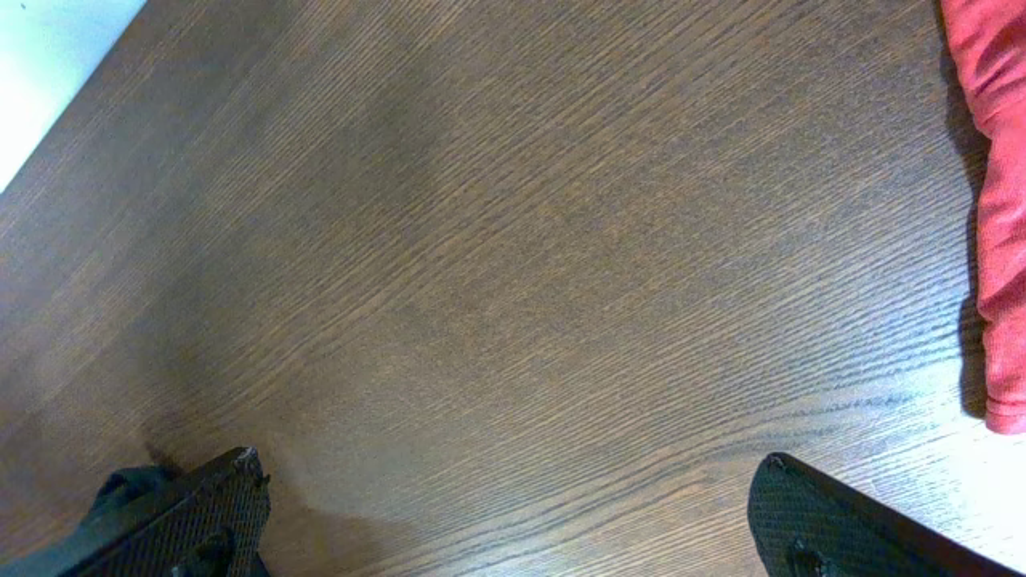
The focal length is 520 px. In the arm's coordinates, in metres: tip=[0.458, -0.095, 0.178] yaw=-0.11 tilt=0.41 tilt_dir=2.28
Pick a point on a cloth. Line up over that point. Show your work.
Cloth: pixel (999, 109)
Where the gripper would land: (618, 302)
Gap right in the image ≈ 0.142 m
Gap up in the image ≈ 0.087 m
Image right, in the arm's axes = (cos(yaw), sin(yaw)) = (cos(-0.11), sin(-0.11)) = (0.994, -0.110)
Image up, in the arm's axes = (-sin(yaw), cos(yaw)) = (0.110, 0.994)
Move = gap right × image right + gap up × image up = 0.142 × (0.994, -0.110) + 0.087 × (0.110, 0.994) = (0.151, 0.071) m
Target = tip + move = (0.458, -0.095) + (0.151, 0.071) = (0.609, -0.024) m
Distance to move = √(0.151² + 0.071²) = 0.167 m
Lined up already (within 0.02 m)? 0.167 ≥ 0.02, so no
